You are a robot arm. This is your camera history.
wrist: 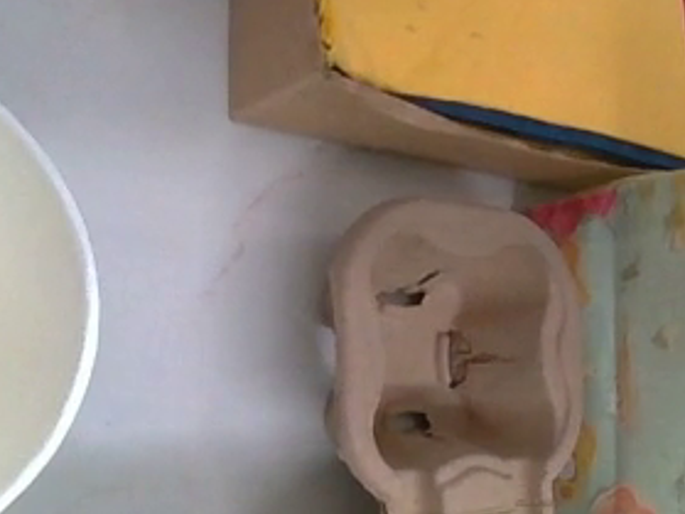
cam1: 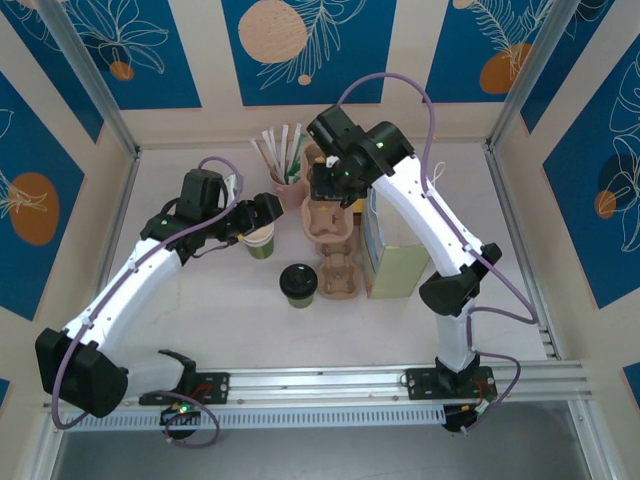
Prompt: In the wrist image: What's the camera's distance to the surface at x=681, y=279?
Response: ~13.6 inches

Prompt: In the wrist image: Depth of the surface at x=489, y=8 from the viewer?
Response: ~13.9 inches

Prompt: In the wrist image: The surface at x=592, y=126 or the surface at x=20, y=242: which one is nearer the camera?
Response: The surface at x=20, y=242

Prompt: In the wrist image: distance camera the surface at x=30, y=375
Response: ~7.6 inches

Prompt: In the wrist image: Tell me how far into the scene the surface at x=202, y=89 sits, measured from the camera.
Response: ~13.5 inches

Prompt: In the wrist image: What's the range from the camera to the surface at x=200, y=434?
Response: ~12.7 inches

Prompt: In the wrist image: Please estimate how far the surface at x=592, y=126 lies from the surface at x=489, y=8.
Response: ~2.4 inches

